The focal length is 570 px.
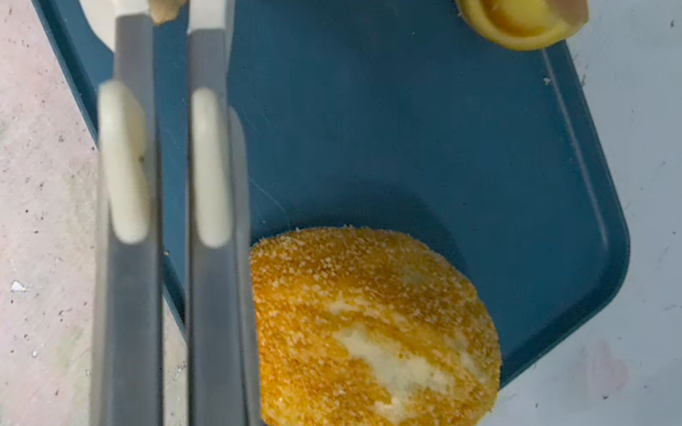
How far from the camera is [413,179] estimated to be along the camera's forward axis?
0.347 meters

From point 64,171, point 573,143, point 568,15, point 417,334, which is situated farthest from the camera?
point 573,143

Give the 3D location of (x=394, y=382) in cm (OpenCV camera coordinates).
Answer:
(1.8, 6.8, 28.3)

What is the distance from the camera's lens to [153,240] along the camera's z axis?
75 millimetres

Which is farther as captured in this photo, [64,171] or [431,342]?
[431,342]

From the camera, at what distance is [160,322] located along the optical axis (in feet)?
0.240

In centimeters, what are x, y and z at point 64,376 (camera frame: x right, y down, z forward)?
(-13.2, 7.5, 26.5)

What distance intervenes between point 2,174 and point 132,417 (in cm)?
21.7

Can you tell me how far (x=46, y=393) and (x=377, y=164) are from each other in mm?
203

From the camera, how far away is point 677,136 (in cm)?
45.4

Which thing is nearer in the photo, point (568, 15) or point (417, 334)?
point (417, 334)

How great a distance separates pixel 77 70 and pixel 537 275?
29.4 cm

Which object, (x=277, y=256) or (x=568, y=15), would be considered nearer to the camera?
(x=277, y=256)

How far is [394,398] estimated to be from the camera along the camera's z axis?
28.6 cm

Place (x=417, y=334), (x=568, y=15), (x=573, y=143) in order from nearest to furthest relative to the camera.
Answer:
1. (x=417, y=334)
2. (x=568, y=15)
3. (x=573, y=143)

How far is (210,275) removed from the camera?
0.075 meters

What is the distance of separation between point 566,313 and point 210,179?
0.372m

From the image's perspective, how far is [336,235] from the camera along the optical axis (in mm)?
292

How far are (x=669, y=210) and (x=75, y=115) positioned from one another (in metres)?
0.388

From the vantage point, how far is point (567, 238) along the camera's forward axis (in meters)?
0.413

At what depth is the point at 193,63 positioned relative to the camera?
8.8 cm

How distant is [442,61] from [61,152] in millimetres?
216

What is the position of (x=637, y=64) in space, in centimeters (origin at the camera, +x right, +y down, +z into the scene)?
(17.8, -9.3, 43.0)
